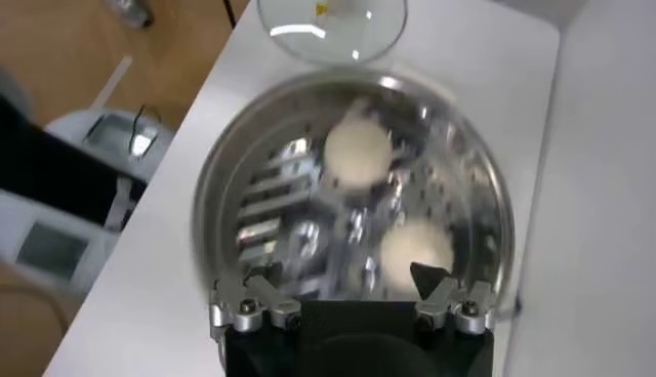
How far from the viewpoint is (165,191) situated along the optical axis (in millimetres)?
515

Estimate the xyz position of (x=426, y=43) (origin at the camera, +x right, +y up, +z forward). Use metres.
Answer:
(0.178, 0.274, 0.627)

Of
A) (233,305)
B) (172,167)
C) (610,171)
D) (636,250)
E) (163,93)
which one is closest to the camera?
(233,305)

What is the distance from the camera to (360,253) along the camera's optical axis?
0.37 m

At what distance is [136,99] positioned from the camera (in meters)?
1.36

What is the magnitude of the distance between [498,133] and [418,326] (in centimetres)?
53.4

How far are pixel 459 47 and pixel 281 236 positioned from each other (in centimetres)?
50.9

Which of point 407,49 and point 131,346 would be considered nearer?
point 131,346

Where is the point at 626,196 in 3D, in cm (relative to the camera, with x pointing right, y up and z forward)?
(33.4, -0.7, 37.7)

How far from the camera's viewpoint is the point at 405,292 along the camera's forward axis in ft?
1.18

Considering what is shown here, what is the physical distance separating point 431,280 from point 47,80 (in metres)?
1.76

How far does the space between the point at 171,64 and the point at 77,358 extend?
4.218 ft

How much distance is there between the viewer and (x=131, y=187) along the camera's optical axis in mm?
976

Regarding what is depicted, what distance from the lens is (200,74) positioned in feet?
4.66

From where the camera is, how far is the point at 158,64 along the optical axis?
1415mm

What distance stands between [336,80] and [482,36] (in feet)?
1.46

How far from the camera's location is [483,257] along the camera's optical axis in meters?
0.34

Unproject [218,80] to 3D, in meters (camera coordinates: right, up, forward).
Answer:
(-0.194, 0.188, 0.575)

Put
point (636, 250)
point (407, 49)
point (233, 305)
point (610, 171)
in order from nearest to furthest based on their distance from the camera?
point (233, 305) < point (636, 250) < point (610, 171) < point (407, 49)

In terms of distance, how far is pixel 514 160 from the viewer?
1.898 ft

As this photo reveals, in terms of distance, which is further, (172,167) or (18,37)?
(18,37)

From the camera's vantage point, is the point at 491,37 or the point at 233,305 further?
the point at 491,37

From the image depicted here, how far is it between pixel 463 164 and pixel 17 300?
4.403 feet
